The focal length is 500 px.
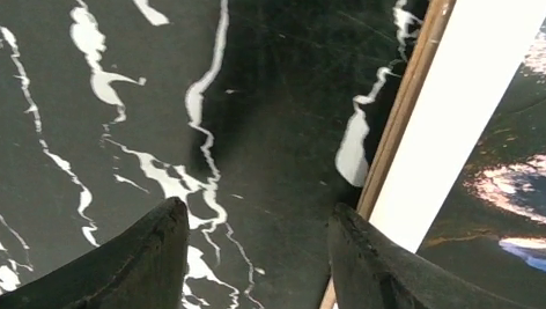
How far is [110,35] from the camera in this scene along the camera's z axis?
12.3 cm

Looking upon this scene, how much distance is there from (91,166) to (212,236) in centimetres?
4.6

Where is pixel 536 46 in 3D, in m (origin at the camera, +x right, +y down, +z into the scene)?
(0.056, -0.023, 0.106)

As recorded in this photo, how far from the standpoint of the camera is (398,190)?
140 millimetres

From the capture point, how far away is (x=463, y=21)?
104 millimetres

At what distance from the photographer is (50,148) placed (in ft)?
0.510

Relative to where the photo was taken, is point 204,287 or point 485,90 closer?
point 485,90

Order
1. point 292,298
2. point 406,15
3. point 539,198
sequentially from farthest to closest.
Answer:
point 292,298, point 539,198, point 406,15

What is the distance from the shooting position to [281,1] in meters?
0.109

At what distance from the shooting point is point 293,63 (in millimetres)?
119

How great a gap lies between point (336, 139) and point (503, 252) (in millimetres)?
65

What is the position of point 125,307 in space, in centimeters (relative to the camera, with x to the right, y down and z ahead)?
(-2.5, 2.6, 8.4)

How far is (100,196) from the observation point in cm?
16.7

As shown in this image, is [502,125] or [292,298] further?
[292,298]

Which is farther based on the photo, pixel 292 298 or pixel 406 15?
pixel 292 298

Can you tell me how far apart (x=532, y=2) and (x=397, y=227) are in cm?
7.3

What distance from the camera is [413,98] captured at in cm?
11.9

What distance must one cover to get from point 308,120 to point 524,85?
51 millimetres

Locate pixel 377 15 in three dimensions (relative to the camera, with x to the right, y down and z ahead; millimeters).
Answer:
(22, -30, 107)

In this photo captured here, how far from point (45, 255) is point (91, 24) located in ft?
0.378

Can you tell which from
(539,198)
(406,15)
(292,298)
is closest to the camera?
(406,15)

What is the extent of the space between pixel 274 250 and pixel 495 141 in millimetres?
78

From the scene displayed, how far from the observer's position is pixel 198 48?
0.396 ft
